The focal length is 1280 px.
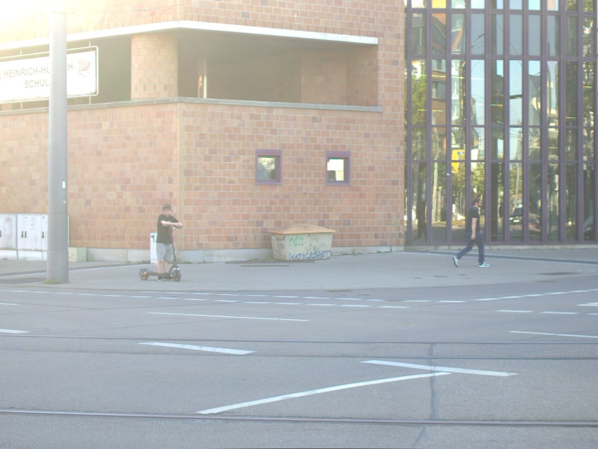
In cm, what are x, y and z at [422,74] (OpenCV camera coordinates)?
(383, -462, 3965)

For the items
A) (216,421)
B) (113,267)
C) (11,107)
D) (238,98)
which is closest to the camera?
(216,421)

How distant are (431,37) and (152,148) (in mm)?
9765

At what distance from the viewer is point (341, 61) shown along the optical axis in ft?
131

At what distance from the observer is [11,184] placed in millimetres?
40004

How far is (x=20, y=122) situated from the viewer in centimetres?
3973

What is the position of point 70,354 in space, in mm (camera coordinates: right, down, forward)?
(-2327, 1309, 13066)

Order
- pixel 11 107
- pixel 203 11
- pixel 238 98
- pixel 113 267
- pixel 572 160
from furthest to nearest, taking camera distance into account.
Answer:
1. pixel 11 107
2. pixel 238 98
3. pixel 572 160
4. pixel 203 11
5. pixel 113 267

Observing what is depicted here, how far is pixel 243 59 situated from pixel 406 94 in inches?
262

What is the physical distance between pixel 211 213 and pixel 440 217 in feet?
26.6

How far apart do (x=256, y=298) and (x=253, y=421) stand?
13.5m

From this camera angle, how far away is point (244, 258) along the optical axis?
3567 centimetres

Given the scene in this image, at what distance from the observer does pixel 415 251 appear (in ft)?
124

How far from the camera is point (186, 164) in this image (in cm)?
3504

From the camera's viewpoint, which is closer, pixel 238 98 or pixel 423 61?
pixel 423 61

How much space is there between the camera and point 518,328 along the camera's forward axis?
15.7m

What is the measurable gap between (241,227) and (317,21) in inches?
253

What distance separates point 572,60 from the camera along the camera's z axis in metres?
40.1

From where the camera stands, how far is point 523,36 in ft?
131

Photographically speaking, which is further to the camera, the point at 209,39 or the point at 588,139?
the point at 588,139

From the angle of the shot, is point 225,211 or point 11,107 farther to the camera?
point 11,107

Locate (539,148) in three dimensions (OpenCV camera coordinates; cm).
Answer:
(749, -236, 3989)

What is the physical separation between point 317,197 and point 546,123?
26.5ft
